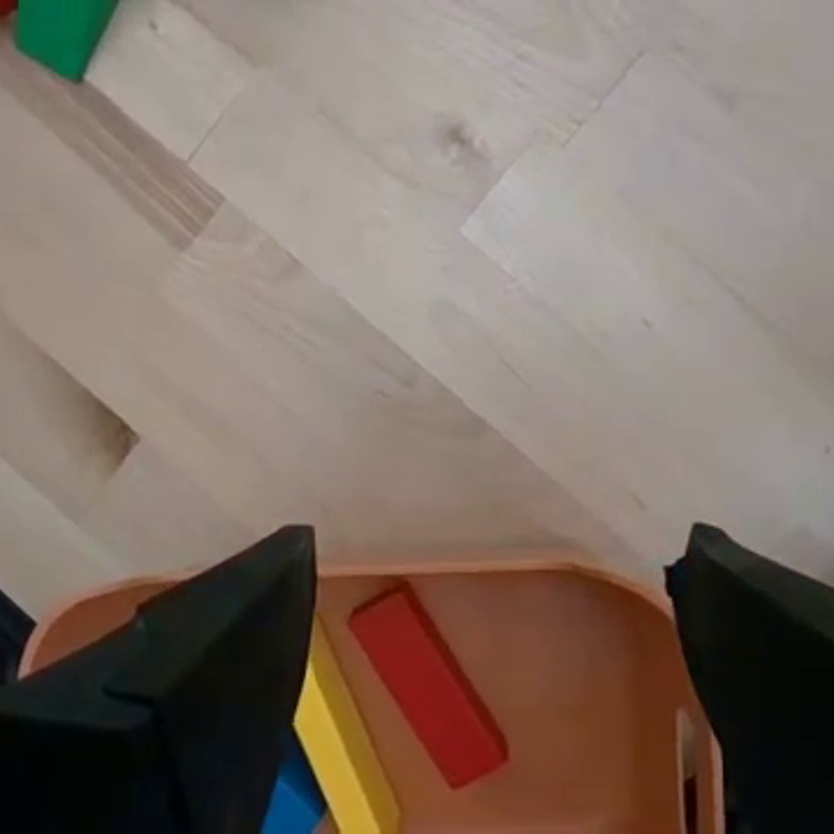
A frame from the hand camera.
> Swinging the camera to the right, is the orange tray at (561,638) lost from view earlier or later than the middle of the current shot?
later
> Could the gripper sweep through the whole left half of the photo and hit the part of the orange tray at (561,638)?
no
